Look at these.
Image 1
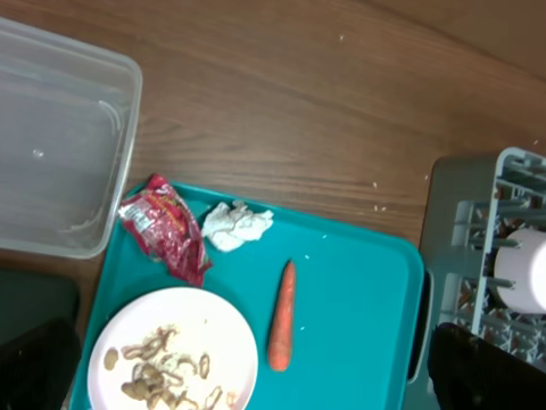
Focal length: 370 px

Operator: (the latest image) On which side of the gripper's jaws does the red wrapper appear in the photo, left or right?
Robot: left
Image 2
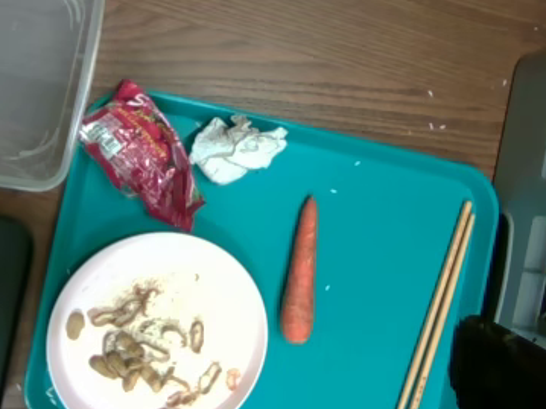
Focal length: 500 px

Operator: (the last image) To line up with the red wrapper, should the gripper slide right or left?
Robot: left
